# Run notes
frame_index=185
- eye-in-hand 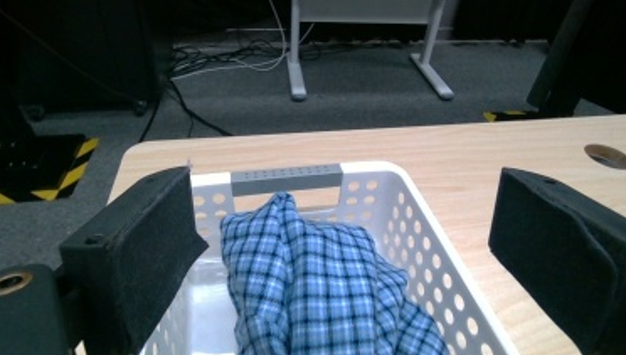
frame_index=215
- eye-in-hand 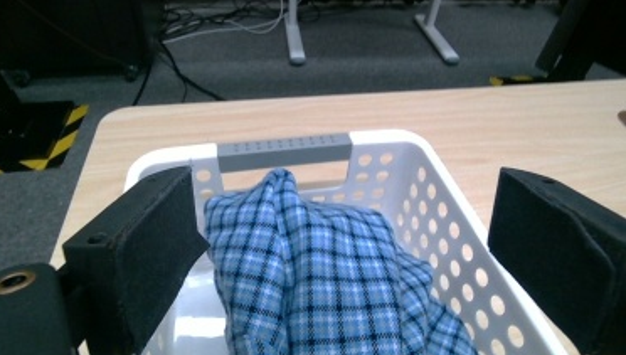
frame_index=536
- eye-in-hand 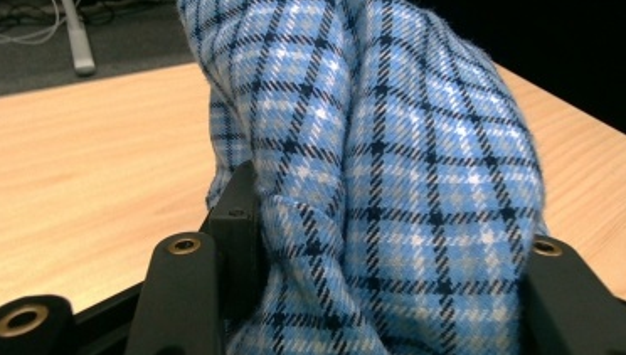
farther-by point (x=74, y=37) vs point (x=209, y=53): 143 cm
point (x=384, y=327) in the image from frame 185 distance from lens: 17 cm
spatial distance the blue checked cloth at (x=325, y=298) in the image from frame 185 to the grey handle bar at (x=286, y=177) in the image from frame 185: 10 cm
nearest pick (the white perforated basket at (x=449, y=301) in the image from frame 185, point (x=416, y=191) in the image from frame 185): the white perforated basket at (x=449, y=301) in the image from frame 185
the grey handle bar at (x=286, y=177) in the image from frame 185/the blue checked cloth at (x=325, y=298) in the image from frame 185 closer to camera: the blue checked cloth
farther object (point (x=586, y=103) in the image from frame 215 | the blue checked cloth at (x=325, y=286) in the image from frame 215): point (x=586, y=103) in the image from frame 215
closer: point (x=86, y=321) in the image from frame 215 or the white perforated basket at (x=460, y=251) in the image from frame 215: point (x=86, y=321) in the image from frame 215
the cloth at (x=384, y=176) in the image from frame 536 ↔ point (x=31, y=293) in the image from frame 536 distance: 19 cm
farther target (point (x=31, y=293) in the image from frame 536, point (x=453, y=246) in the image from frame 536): point (x=31, y=293) in the image from frame 536
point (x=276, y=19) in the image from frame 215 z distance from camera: 198 cm
